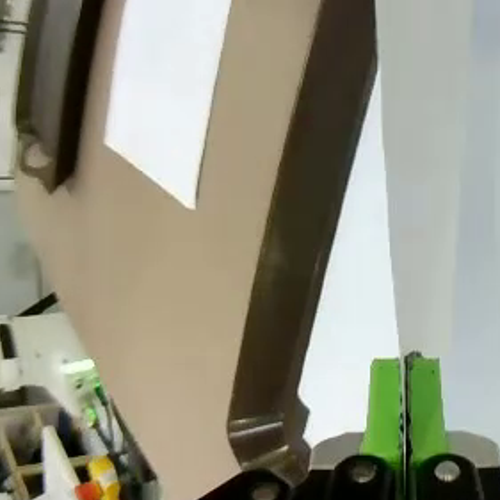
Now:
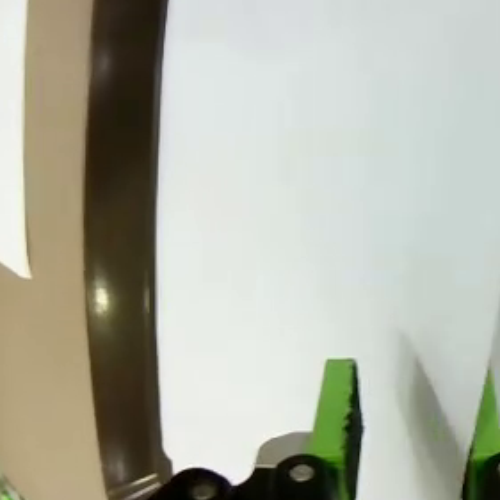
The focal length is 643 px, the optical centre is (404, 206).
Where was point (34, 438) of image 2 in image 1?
[154, 360]
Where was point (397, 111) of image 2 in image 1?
out of view
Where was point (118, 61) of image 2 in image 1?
[343, 28]
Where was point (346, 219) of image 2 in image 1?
out of view
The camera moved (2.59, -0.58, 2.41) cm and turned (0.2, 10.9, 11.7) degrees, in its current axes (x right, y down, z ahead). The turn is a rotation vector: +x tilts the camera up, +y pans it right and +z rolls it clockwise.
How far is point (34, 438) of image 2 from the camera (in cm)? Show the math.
Match in image 1: (154, 360)
Lens distortion: too large to triangulate
Depth ≈ 44.1 cm
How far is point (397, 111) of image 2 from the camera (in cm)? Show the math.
Match in image 1: out of view, so can't triangulate
Depth ≈ 20.4 cm
